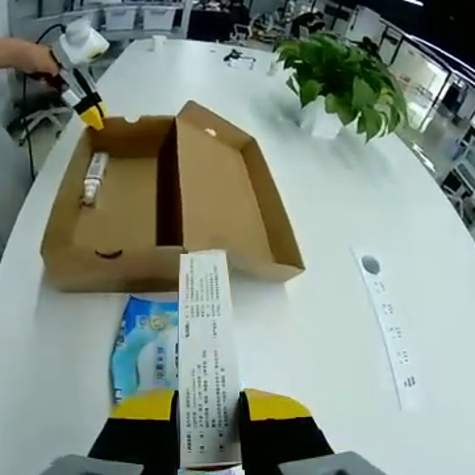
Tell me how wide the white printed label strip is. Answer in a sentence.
The white printed label strip has a width of 2.6 centimetres.
